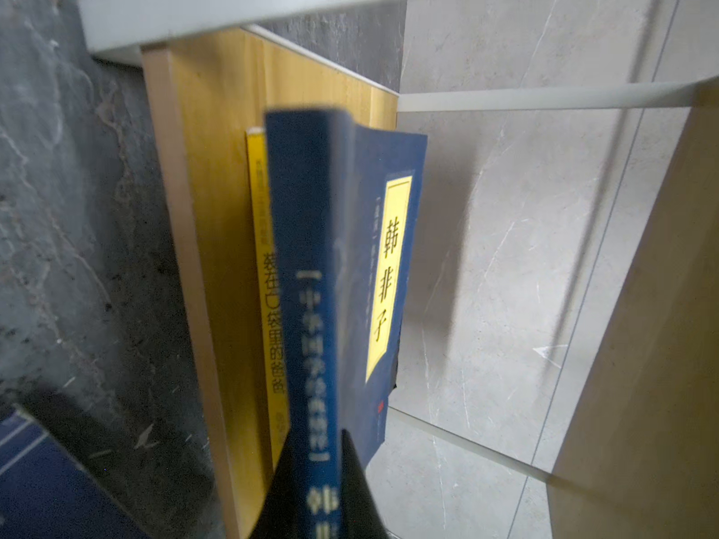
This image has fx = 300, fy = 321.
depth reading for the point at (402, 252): 14.4 centimeters
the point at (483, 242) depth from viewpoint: 39.0 centimeters
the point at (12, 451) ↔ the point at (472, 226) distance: 40.4 centimeters
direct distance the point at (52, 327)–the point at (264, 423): 8.7 centimeters
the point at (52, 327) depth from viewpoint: 8.1 centimeters
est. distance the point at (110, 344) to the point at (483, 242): 38.1 centimeters
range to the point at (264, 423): 13.2 centimeters
